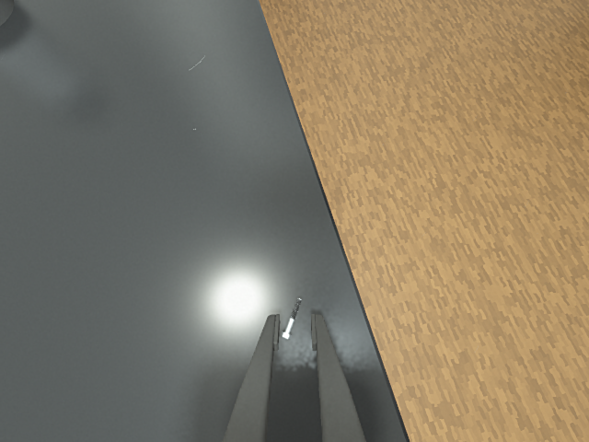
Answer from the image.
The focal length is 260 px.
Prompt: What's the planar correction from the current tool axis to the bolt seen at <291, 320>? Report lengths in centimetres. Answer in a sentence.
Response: Depth aside, aligning with the bolt seen at <291, 320> needs a move of 0.2 centimeters left and 0.2 centimeters down.

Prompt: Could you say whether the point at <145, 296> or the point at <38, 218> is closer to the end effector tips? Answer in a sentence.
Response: Among the point at <145, 296> and the point at <38, 218>, the end effector's fingertips are closer to the point at <145, 296>.

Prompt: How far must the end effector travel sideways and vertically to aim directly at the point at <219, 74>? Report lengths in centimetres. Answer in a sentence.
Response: Lining up the fingers on the point at <219, 74> means moving them 5.7 centimeters left and 10.8 centimeters up.

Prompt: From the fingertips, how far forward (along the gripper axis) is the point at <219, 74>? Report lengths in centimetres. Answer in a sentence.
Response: The gripper's remaining advance to be level with the point at <219, 74> is 12.6 centimeters.

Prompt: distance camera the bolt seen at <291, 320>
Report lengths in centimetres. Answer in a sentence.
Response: Seen from the camera, the bolt seen at <291, 320> lies at a depth of 13.4 centimeters.

